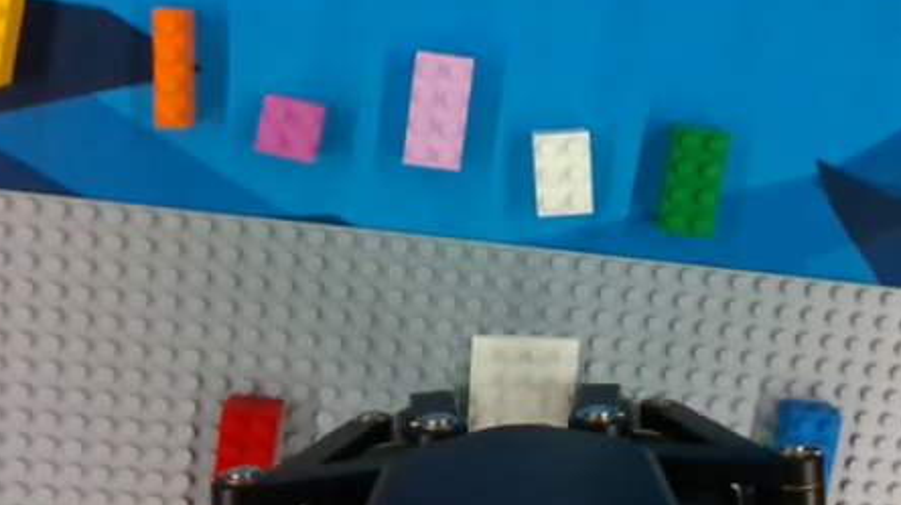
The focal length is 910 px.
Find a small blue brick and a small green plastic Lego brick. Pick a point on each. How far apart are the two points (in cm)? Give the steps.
Small blue brick: at (810, 422), depth ≈ 28.1 cm
Small green plastic Lego brick: at (697, 145), depth ≈ 26.3 cm
Gap across the image ≈ 9.3 cm
Depth gap = 28.1 - 26.3 = 1.8 cm
Total distance = sqrt(gap across the image^2 + depth gap^2) = sqrt(9.3^2 + 1.8^2) = 9.5 cm
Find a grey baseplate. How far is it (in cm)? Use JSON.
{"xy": [116, 311], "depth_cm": 26.6}
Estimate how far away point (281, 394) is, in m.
0.27
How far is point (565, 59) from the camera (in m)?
0.27
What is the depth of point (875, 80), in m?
0.28
